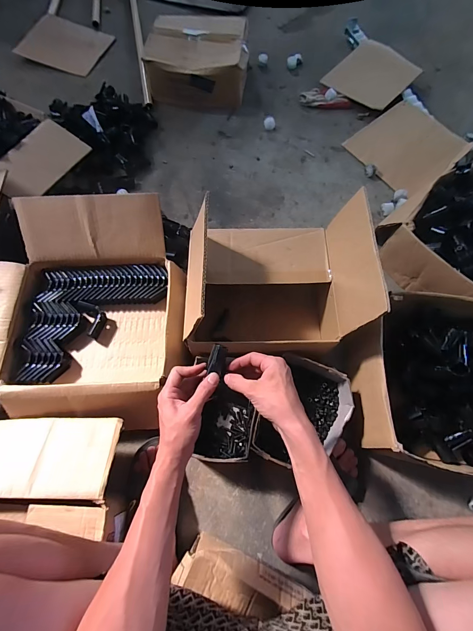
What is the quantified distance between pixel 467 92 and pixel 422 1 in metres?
0.586

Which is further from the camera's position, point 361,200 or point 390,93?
point 390,93

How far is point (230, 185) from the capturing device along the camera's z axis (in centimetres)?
93.6

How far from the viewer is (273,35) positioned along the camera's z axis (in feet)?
3.998

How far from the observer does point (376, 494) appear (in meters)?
0.625

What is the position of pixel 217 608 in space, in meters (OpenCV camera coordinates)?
(-0.025, 0.387, 0.405)

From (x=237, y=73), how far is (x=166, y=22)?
1.041 feet

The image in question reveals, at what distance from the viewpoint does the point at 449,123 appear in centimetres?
101.6

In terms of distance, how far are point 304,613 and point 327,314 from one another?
501 millimetres

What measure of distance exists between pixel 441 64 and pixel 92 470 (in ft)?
5.631

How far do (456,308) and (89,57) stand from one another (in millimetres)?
1489

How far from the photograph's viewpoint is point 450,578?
0.345 metres

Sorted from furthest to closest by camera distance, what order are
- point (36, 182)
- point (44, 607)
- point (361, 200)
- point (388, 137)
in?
point (388, 137) > point (36, 182) > point (361, 200) > point (44, 607)

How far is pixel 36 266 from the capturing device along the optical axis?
689mm

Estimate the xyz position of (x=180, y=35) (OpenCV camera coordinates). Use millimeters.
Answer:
(-187, -939, 1031)

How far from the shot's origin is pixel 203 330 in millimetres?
738

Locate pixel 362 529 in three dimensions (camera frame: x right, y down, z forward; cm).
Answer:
(13.4, 22.8, 32.8)

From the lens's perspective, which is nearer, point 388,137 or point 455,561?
point 455,561

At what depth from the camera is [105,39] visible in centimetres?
120.1

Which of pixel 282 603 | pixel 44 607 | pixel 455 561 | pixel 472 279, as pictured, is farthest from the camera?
pixel 472 279

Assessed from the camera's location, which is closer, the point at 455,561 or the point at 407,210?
the point at 455,561

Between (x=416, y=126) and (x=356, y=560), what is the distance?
1137mm

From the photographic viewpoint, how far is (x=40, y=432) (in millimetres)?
575
